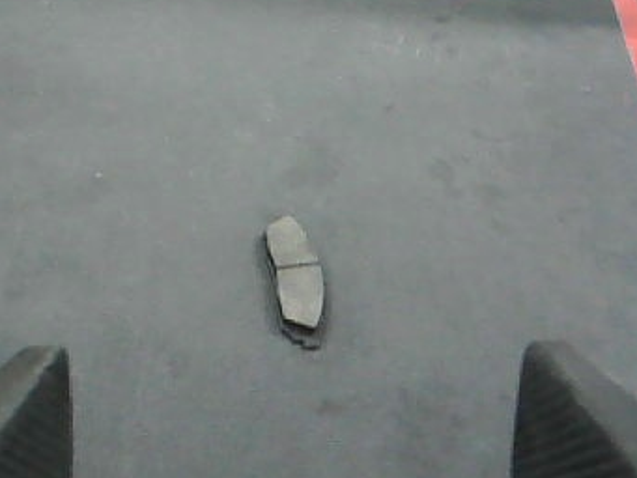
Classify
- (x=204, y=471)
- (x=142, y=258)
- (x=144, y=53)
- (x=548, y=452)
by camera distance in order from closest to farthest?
(x=548, y=452) → (x=204, y=471) → (x=142, y=258) → (x=144, y=53)

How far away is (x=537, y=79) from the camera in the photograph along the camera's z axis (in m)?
0.820

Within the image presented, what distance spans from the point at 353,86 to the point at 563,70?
0.642 ft

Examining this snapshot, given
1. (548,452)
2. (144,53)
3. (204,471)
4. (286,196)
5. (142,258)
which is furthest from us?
(144,53)

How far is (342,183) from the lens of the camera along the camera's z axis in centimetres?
71.3

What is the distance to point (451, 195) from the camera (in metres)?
0.714

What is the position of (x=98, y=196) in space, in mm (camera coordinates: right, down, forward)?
(-164, -31, 683)

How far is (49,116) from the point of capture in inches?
28.96

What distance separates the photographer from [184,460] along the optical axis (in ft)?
1.807

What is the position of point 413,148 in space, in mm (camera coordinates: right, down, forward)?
(77, -74, 748)

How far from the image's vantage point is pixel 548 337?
2.078 feet

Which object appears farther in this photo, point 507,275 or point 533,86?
point 533,86

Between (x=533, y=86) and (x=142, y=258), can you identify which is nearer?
(x=142, y=258)

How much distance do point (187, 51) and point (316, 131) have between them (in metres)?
0.150

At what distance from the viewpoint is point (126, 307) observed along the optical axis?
0.618 m

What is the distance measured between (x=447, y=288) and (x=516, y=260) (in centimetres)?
6.2

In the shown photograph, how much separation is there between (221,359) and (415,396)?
126 mm

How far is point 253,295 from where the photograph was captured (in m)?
0.634

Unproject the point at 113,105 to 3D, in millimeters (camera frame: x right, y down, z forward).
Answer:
(-169, -110, 751)

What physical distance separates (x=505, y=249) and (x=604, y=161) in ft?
0.454

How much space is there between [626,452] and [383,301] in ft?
1.807

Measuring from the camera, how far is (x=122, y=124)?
73.6 centimetres

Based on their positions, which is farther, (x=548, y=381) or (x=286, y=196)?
(x=286, y=196)
